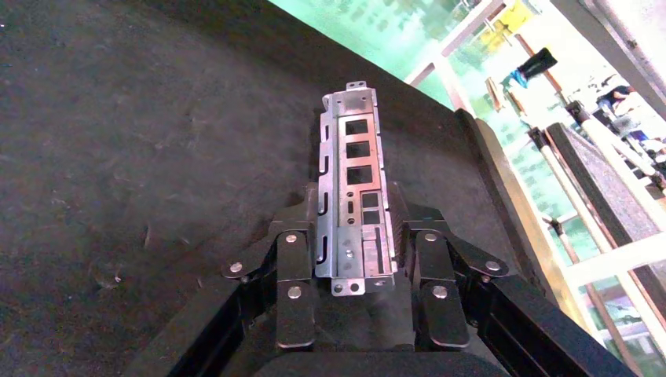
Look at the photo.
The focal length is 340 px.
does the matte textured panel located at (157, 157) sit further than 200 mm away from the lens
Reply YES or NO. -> NO
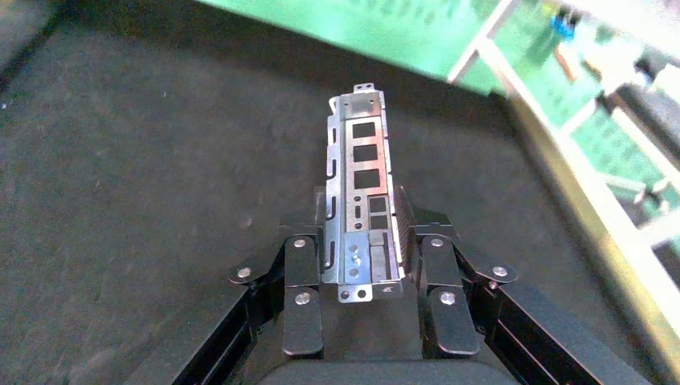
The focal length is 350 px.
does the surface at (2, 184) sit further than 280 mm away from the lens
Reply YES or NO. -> NO
